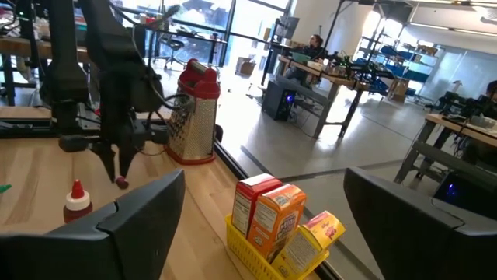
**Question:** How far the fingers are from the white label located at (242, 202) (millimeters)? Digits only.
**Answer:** 311

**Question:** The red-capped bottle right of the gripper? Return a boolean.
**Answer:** False

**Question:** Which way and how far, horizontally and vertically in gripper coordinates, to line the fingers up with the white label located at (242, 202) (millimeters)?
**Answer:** left: 18; down: 185

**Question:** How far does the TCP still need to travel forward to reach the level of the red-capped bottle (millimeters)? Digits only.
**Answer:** 186

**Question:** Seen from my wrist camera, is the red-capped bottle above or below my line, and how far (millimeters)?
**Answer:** down: 150

